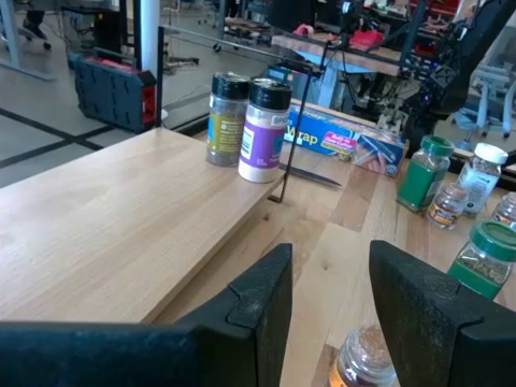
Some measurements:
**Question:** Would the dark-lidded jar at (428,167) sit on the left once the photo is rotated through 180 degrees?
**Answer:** yes

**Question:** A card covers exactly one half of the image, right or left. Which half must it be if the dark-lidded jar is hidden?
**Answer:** right

